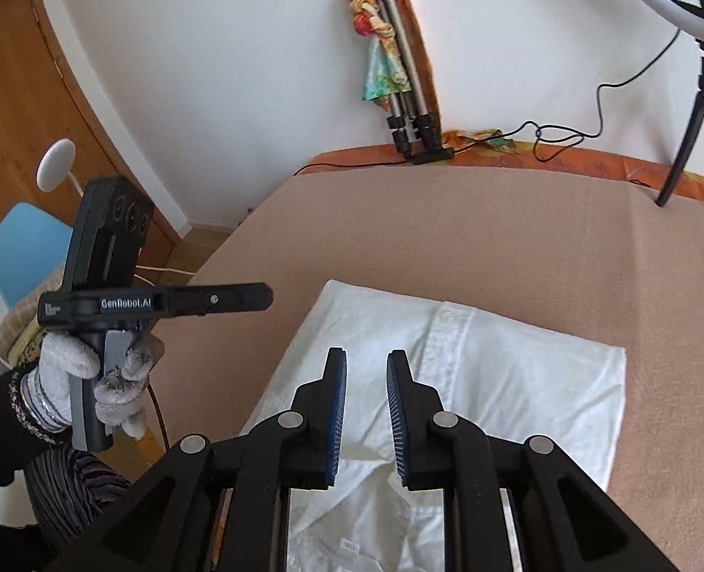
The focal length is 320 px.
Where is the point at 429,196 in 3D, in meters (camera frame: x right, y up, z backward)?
(0.098, 0.112, -0.384)

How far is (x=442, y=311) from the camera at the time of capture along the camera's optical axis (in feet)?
0.745

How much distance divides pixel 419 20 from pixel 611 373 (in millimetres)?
477

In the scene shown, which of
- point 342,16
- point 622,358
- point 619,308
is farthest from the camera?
point 342,16

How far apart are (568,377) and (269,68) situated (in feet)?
2.400

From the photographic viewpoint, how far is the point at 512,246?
27.9cm

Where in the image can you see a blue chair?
(21, 252)

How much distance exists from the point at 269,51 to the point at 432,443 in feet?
2.343

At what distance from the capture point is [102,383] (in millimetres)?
171

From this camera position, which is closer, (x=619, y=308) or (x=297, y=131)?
(x=619, y=308)

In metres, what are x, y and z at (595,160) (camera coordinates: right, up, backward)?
(0.330, 0.171, -0.316)

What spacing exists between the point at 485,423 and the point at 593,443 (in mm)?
73

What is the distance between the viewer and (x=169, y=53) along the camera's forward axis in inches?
25.51

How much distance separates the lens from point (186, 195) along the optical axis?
4.358ft

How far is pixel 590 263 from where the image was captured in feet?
0.749

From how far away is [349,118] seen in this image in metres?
0.565

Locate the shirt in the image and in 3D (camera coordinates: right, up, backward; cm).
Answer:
[505, 381], at (10.0, -6.3, -18.6)

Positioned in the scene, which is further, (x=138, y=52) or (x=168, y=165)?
(x=168, y=165)

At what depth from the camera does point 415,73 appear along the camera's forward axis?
1.206 ft
